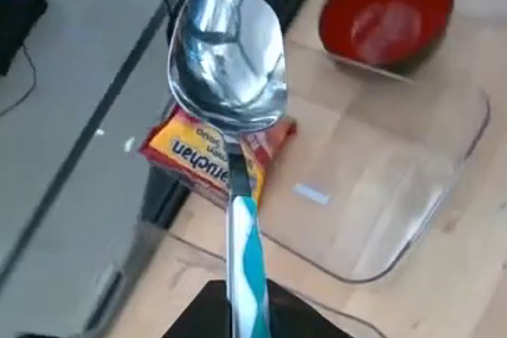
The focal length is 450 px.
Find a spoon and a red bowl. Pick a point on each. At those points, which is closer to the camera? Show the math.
Spoon: pixel (229, 74), depth ≈ 13.1 cm
Red bowl: pixel (385, 11), depth ≈ 43.1 cm
Comparison: 13.1 < 43.1
Closer to the camera: spoon
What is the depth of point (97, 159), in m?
1.694
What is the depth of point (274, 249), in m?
0.447
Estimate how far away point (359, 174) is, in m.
0.431
